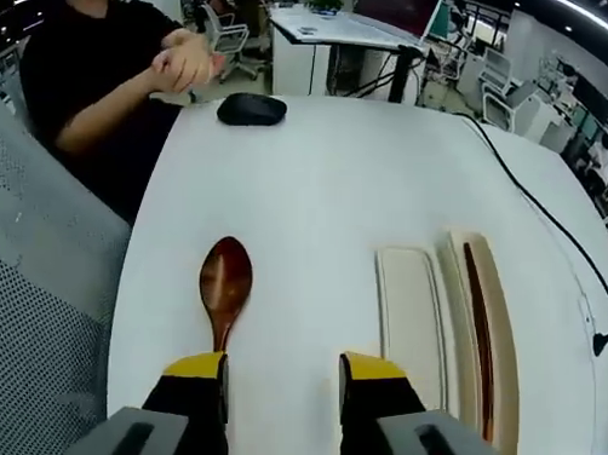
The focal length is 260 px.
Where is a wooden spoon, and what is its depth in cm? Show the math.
Pixel: (223, 292)
Edges: (200, 294), (250, 294)
Size in pixels = 250 - 200 = 50 px
Physical size: about 3.5 cm
Depth = focal length * physical size / size in pixels = 260 * 3.5 / 50 = 18.2 cm
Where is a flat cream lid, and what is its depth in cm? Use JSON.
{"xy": [411, 322], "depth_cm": 17.0}
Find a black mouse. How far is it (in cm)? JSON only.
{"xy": [252, 109], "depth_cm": 31.3}
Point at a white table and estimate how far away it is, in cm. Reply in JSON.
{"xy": [314, 190], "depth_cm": 25.0}
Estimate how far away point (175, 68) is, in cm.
29.0
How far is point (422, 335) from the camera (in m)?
0.163
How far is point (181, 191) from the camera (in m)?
0.250
